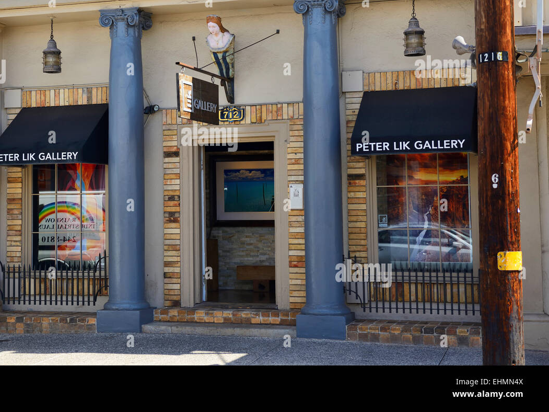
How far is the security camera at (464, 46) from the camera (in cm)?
672.7
